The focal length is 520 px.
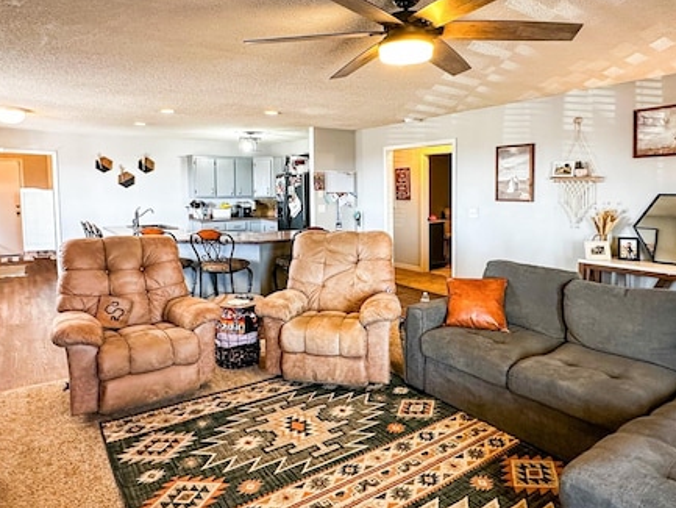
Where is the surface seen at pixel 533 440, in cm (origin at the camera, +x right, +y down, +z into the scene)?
(103, 98, 265)

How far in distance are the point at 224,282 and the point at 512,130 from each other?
151 inches

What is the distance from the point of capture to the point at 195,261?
19.6 ft

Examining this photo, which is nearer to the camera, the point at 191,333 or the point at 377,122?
the point at 191,333

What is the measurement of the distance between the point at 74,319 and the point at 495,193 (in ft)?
15.7

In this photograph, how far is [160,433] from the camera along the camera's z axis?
9.69 ft

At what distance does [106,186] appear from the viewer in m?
9.45

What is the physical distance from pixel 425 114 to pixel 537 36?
13.8 feet

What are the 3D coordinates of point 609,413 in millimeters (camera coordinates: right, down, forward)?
(1230, 722, 2268)

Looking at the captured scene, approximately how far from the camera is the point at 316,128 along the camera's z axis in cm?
803

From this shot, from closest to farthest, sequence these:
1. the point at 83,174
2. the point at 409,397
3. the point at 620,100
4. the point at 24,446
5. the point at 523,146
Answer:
1. the point at 24,446
2. the point at 409,397
3. the point at 620,100
4. the point at 523,146
5. the point at 83,174

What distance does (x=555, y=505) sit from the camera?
85.4 inches

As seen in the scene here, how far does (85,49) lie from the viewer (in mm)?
3816

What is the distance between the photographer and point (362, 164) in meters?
8.46

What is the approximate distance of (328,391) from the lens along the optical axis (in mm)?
3497

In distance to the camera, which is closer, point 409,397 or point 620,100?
point 409,397

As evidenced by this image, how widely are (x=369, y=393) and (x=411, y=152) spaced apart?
6.31 metres

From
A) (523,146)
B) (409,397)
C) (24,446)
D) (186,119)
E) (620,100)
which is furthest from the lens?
(186,119)

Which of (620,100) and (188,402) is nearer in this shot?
(188,402)

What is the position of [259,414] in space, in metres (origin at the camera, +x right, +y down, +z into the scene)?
(-0.48, 0.99, 3.16)

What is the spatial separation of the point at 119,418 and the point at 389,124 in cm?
575

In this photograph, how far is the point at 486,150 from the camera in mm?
6327

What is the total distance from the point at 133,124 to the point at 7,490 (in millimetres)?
6380
